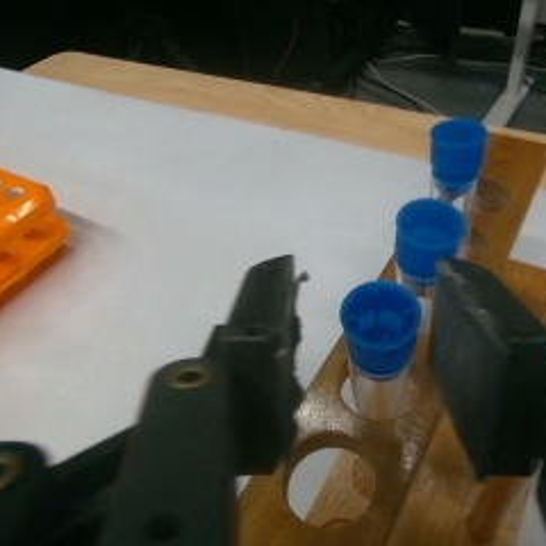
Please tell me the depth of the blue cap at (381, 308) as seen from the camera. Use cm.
9 centimeters.
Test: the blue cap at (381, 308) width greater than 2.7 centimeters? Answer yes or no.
No.
